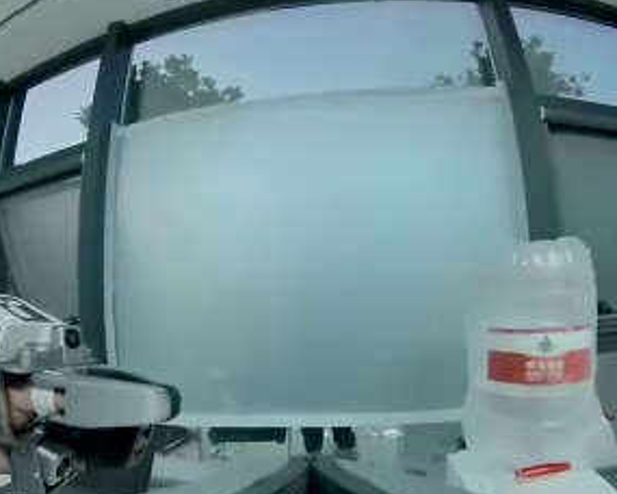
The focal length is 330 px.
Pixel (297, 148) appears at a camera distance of 1262 millimetres.
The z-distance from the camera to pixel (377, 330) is 1144 millimetres.
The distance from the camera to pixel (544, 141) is 1091 millimetres.
